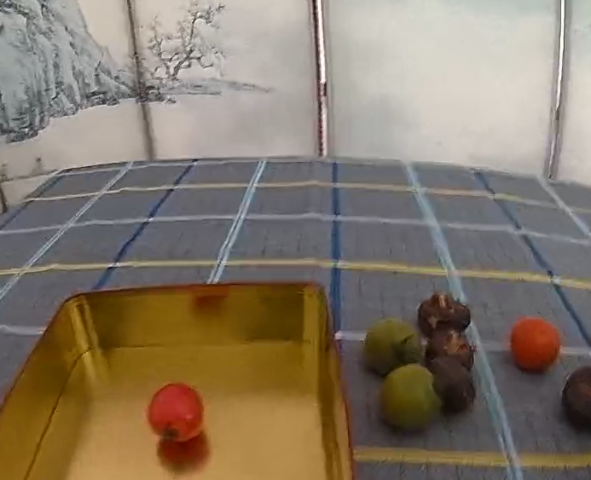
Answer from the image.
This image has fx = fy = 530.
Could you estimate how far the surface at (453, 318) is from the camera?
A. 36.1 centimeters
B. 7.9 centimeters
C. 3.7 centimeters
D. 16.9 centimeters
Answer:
A
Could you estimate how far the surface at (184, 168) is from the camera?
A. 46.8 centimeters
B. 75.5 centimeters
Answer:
B
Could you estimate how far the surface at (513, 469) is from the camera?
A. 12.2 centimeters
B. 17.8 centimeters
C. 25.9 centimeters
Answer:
C
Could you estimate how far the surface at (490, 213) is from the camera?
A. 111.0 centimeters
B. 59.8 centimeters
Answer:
B
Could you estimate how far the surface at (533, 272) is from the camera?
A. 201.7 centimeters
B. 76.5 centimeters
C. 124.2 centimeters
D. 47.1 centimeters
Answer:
D
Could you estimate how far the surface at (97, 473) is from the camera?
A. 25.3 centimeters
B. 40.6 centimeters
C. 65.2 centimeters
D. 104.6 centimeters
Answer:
A
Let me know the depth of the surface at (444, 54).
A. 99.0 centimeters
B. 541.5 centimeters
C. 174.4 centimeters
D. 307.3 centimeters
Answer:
A
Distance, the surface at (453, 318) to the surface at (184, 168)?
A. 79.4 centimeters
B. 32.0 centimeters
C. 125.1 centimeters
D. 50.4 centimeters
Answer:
D
